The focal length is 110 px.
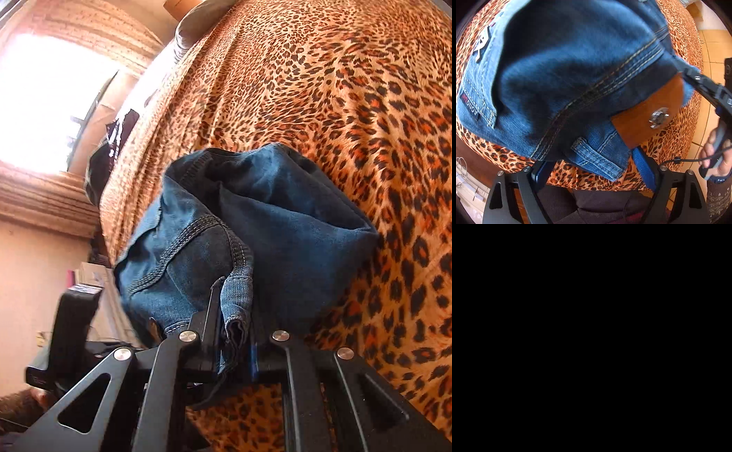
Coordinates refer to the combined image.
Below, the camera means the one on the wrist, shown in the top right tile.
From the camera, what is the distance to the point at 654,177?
0.07 meters

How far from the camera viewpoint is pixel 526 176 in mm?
64

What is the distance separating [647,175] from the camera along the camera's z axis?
7.9cm

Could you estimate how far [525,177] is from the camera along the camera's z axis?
62 millimetres

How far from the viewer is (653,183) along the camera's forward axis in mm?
64

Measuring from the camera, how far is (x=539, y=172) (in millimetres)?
74

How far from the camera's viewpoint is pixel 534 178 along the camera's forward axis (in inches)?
2.66

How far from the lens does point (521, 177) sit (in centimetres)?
6.0
